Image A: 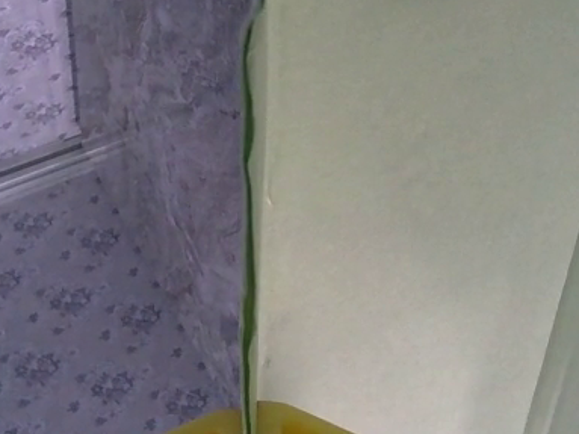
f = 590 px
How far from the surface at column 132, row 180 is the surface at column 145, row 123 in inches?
4.7 in
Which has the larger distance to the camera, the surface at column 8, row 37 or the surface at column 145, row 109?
The surface at column 8, row 37
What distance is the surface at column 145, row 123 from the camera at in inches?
19.6 in
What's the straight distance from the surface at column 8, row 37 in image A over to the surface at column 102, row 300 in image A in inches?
12.5 in
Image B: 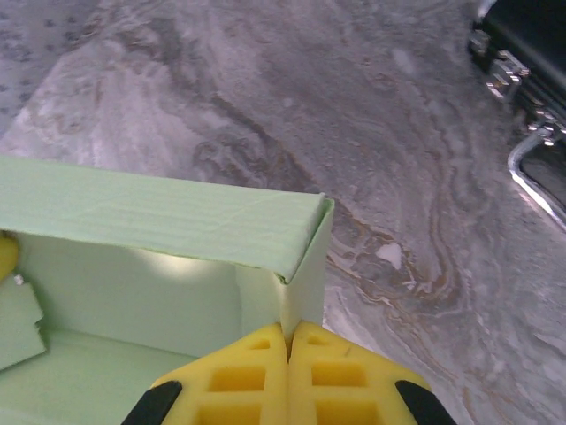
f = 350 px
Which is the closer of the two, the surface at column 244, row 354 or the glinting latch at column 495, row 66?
The surface at column 244, row 354
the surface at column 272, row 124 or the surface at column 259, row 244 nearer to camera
The surface at column 259, row 244
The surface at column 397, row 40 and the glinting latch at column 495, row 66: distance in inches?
4.1 in
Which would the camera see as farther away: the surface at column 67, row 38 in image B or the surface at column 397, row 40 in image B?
The surface at column 67, row 38 in image B
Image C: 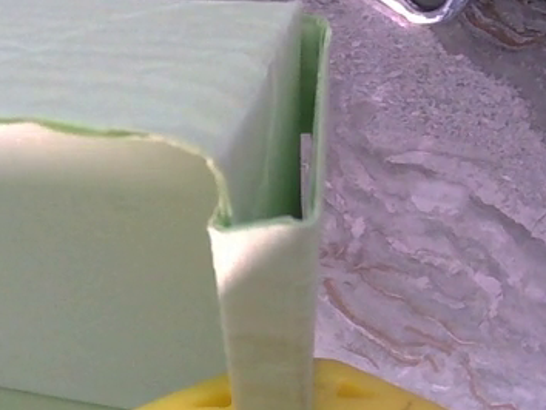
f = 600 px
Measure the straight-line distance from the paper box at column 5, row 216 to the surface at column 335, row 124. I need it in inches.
7.3 in
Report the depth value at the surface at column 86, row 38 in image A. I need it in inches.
21.5 in
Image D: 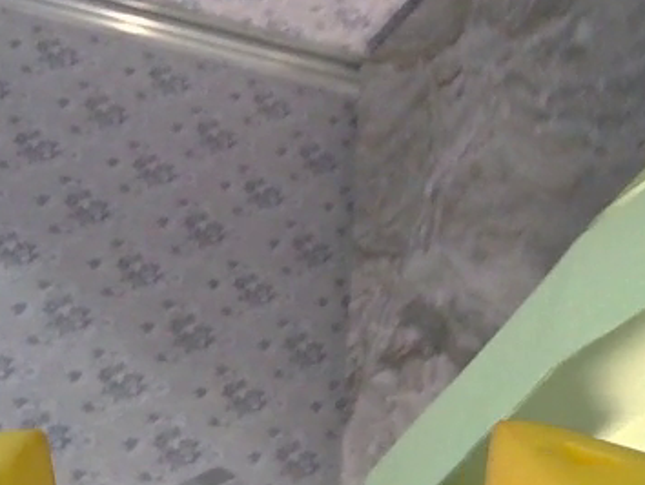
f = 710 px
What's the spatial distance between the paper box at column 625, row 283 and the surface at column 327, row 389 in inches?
25.7 in
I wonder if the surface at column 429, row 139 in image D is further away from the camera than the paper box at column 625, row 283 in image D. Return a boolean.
True
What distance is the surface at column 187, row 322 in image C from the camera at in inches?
4.6 in
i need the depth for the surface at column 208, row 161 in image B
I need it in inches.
14.2 in
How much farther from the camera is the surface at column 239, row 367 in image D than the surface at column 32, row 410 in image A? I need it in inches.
5.6 in
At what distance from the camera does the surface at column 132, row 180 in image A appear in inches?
23.7 in
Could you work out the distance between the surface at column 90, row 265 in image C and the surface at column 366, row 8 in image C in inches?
8.2 in
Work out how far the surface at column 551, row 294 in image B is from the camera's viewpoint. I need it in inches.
9.4 in
